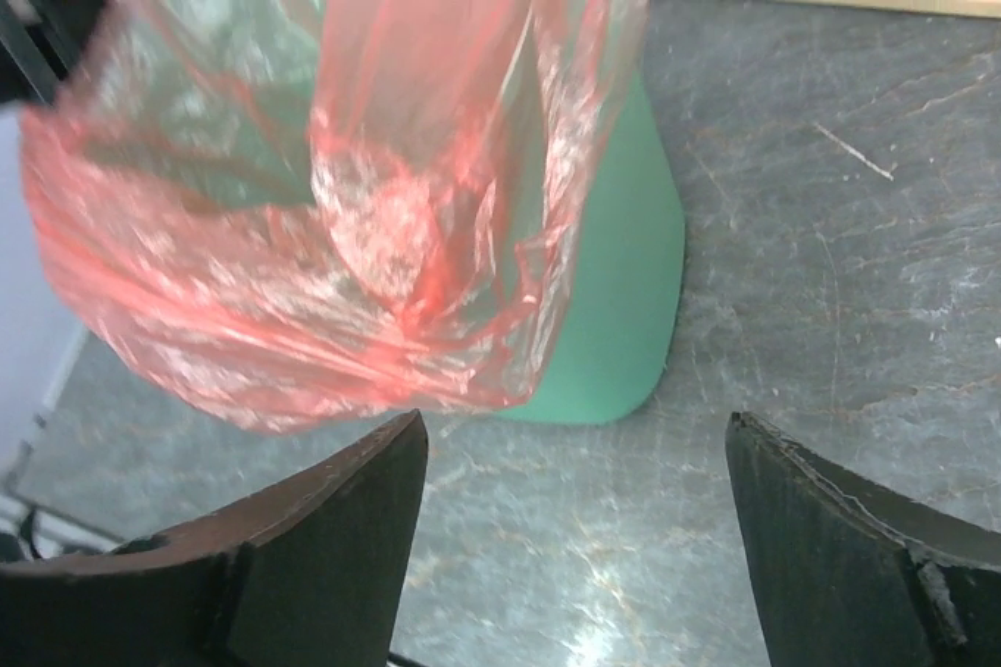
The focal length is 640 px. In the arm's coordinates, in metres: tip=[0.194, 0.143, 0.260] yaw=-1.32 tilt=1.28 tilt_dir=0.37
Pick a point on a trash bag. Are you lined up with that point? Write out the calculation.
Trash bag: pixel (257, 228)
Going straight down, the gripper lands at: (742, 527)
Gap right in the image ≈ -0.100 m
Gap up in the image ≈ 0.069 m
Image right, in the arm's axes = (cos(yaw), sin(yaw)) = (cos(-1.32), sin(-1.32)) = (0.248, -0.969)
Image up, in the arm's axes = (-sin(yaw), cos(yaw)) = (0.969, 0.248)
Move = gap right · image right + gap up · image up = -0.100 · (0.248, -0.969) + 0.069 · (0.969, 0.248) = (0.042, 0.114) m
New position = tip + move = (0.194, 0.143) + (0.042, 0.114) = (0.236, 0.257) m
Length of the move = √(0.042² + 0.114²) = 0.121 m
Lined up (within 0.02 m)? 0.121 ≥ 0.02, so no
